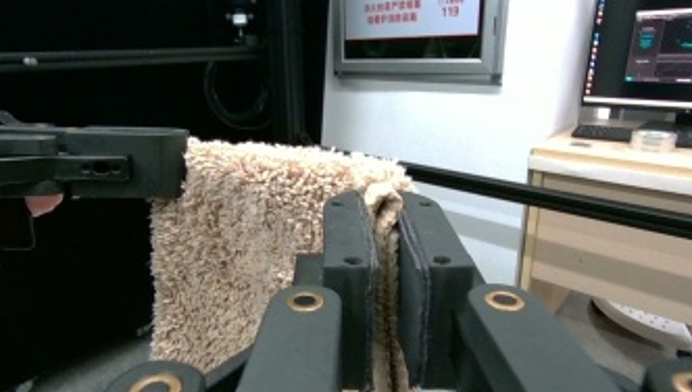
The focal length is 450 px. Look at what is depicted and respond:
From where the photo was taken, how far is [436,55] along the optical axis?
4.561 ft

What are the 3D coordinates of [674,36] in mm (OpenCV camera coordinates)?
(969, -471, 1345)

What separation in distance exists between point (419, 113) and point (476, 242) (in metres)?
0.461

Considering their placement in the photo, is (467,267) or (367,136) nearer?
(467,267)

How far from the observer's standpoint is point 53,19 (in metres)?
1.082

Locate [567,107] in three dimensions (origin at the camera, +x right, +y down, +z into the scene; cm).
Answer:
(71.5, -28.6, 146.7)

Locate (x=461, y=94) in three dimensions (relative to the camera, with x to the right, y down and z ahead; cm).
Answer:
(35.0, -30.6, 137.7)

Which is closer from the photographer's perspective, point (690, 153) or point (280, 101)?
point (690, 153)

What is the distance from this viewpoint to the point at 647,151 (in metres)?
1.205

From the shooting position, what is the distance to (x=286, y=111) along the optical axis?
1484 mm

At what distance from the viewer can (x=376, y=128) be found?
5.295 feet

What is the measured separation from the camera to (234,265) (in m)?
0.165

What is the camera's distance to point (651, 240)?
1.184 metres

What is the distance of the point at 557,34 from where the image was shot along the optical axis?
129.5 centimetres

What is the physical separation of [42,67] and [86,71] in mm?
142

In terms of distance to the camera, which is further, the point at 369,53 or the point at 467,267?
the point at 369,53

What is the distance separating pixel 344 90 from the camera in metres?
1.678

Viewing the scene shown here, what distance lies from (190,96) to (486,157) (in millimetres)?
931

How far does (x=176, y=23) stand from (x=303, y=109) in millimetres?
460

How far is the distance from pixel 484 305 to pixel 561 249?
1.425 metres

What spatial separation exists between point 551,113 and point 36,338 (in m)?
1.726

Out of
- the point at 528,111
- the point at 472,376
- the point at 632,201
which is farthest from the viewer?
the point at 528,111

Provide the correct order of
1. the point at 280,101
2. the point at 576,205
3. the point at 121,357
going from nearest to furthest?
the point at 576,205
the point at 280,101
the point at 121,357
